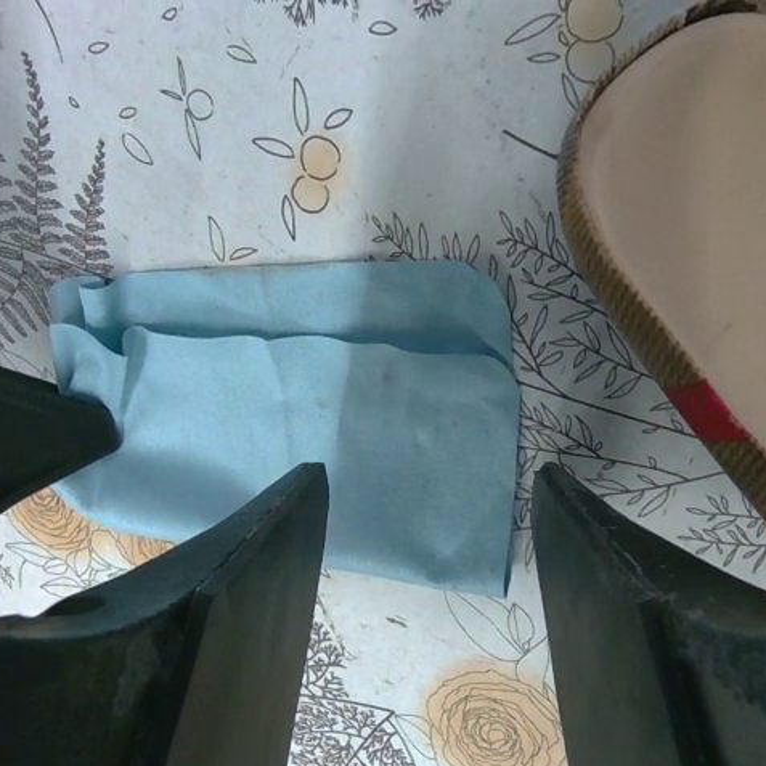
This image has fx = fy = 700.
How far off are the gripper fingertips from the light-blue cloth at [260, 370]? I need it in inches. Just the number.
1.9

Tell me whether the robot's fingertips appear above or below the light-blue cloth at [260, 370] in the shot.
below

